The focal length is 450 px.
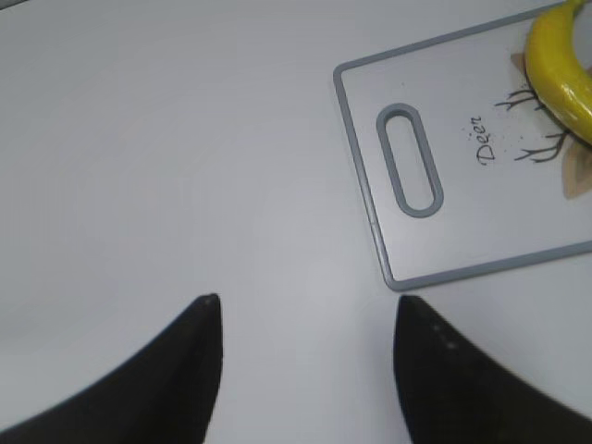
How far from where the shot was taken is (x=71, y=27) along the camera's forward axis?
0.521m

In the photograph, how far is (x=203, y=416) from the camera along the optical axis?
103 millimetres

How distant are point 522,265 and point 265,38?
32.4 centimetres

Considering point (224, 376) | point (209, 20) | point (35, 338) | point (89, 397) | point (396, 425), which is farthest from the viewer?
point (209, 20)

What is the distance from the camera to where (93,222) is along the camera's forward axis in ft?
1.493

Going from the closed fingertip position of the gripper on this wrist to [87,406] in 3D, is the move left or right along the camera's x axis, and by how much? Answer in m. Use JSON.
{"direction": "left", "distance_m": 0.034}

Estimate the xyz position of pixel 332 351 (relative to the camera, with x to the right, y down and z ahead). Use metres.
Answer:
(0.028, 0.122, 0.384)

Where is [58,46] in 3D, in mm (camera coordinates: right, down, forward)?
(-271, -182, 517)

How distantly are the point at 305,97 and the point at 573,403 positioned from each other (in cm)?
34.0

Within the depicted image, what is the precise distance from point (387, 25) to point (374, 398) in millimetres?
342

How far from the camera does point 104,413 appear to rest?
0.219 ft

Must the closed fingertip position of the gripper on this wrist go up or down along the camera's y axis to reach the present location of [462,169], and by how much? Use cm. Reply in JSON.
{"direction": "up", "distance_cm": 6.5}

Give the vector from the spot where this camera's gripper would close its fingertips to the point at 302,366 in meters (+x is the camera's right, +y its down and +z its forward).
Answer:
(0.001, 0.102, 0.265)

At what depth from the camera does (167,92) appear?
47.6cm

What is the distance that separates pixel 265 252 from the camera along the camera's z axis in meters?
0.415

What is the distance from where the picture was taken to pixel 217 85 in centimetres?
46.7

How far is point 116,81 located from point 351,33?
254 millimetres

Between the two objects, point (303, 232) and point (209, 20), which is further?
point (209, 20)

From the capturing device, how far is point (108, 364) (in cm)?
41.7

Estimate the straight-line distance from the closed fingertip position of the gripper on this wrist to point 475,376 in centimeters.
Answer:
4.9

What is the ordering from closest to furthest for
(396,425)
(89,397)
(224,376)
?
(89,397)
(396,425)
(224,376)

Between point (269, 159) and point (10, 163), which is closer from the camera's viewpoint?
point (269, 159)

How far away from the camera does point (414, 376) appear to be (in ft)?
0.335

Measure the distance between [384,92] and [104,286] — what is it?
0.322 m

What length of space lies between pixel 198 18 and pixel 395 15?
20.7cm

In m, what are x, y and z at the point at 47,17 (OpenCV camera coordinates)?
(-0.291, -0.221, 0.531)

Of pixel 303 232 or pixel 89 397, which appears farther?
pixel 303 232
